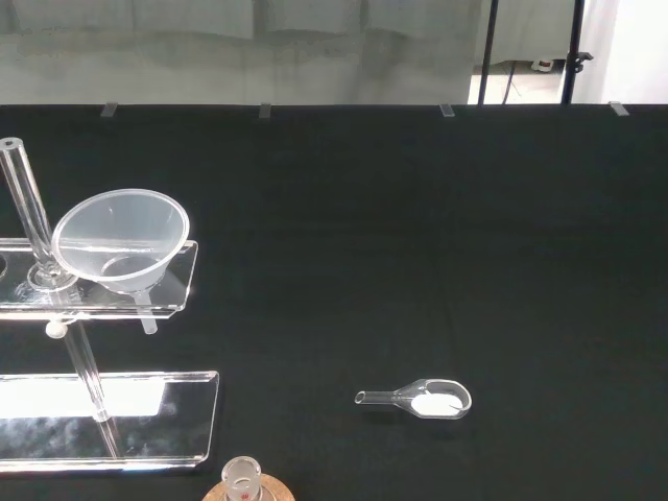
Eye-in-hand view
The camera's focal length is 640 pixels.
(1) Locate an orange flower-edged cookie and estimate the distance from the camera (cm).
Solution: No orange flower-edged cookie in this image.
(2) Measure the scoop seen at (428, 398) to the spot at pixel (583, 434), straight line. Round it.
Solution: 14 cm.
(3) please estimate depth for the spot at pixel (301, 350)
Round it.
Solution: 65 cm.
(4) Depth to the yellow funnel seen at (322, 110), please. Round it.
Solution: Can't see any yellow funnel.
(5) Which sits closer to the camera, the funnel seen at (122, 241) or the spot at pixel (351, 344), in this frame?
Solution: The funnel seen at (122, 241).
